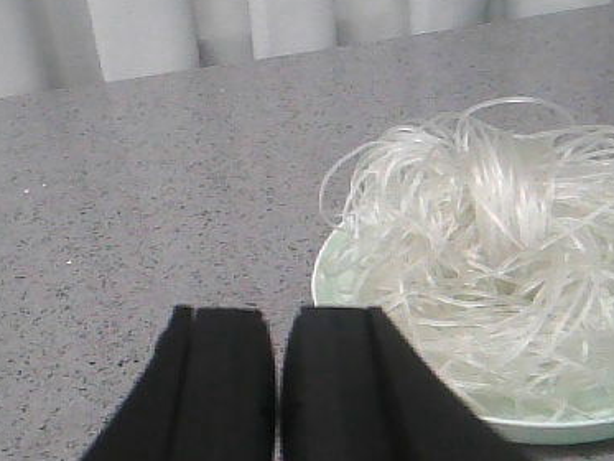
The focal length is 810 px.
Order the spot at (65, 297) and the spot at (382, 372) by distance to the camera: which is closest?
spot at (382, 372)
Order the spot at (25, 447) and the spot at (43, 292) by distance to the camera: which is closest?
spot at (25, 447)
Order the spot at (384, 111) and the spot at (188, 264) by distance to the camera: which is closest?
spot at (188, 264)
